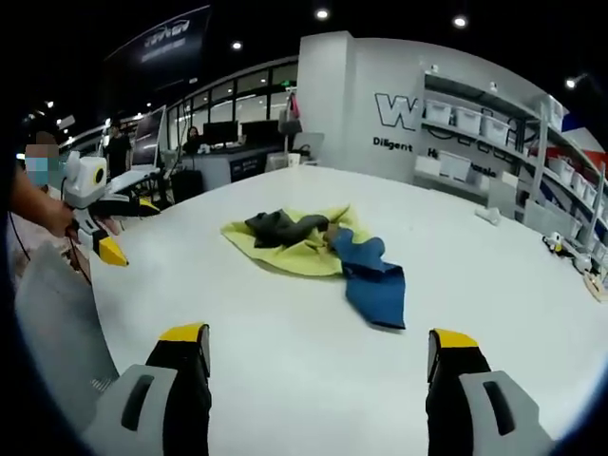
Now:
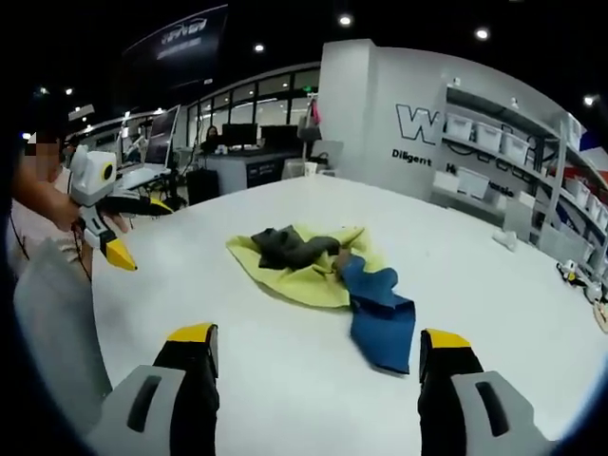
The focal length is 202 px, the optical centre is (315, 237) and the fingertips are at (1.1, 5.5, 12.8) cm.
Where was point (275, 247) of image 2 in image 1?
[269, 228]
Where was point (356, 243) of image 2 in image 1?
[344, 218]
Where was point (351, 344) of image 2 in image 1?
[346, 305]
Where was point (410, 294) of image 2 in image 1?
[398, 261]
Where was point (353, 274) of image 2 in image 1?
[343, 245]
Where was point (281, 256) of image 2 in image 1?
[275, 234]
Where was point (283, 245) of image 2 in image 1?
[276, 225]
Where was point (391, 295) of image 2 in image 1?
[380, 262]
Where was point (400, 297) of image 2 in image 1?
[389, 264]
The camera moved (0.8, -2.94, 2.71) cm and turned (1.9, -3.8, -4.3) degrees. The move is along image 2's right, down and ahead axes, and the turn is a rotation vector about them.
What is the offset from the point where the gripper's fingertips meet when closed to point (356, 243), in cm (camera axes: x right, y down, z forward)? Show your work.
In image 1: (344, 218)
Lens distortion: small
Corrected for the turn = (344, 218) rotated by (-1.9, 3.8, 4.3) degrees = (359, 227)
Shift in y = 227 - 243 = -16 px
Pixels from centre = 227 - 237 = -10 px
Depth = (focal length * move down - pixels from centre * move ahead) / shift = (202 * (-2.94) - (-10) * 2.71) / (-16) = (-593.88 - (-27.1)) / (-16) = -566.78 / (-16) = 35.4 cm
Right of the camera ≈ 7.4 cm
Down from the camera ≈ 1.1 cm
Offset = (right, down, depth) - fingertips = (7.4, 1.1, 35.4) - (1.1, 5.5, 12.8) = (6.3, -4.4, 22.6) cm
Between the fingers? no
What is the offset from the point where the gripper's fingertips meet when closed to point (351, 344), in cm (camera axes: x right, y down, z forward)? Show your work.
In image 1: (346, 305)
Lens distortion: too large to triangulate
Depth ≈ 22.9 cm
Right of the camera ≈ 4.6 cm
Down from the camera ≈ 13.7 cm
Offset = (right, down, depth) - fingertips = (4.6, 13.7, 22.9) - (1.1, 5.5, 12.8) = (3.5, 8.2, 10.1) cm
Between the fingers? no
